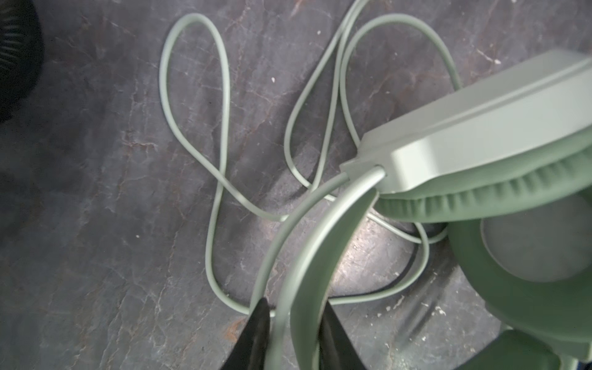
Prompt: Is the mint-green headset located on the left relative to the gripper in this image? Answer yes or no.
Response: No

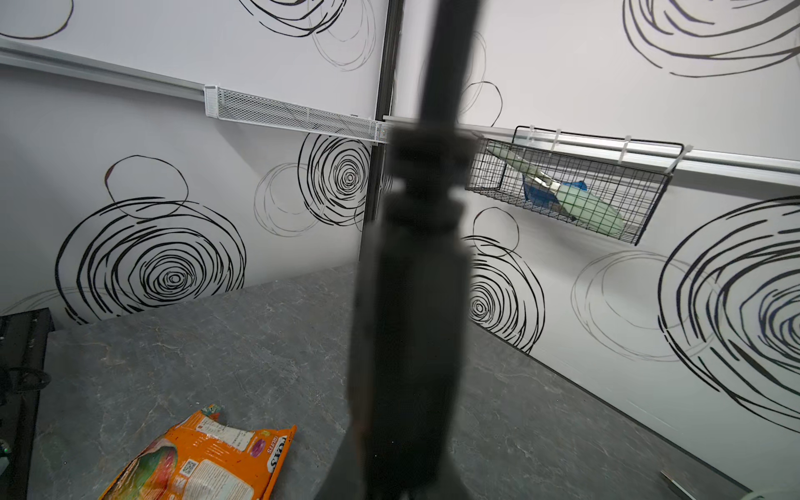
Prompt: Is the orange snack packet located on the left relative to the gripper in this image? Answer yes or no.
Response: Yes

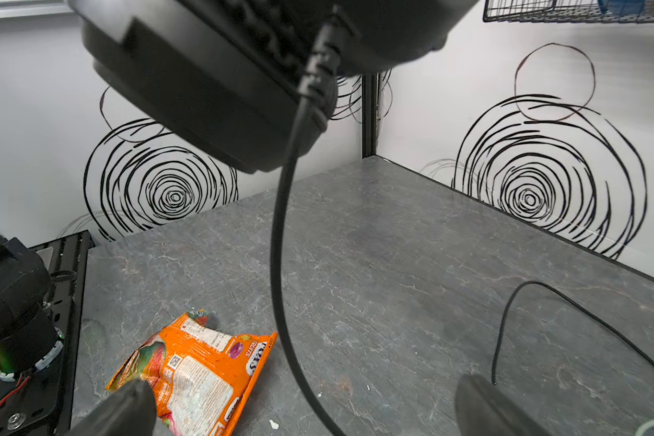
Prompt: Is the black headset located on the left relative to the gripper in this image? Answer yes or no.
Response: Yes

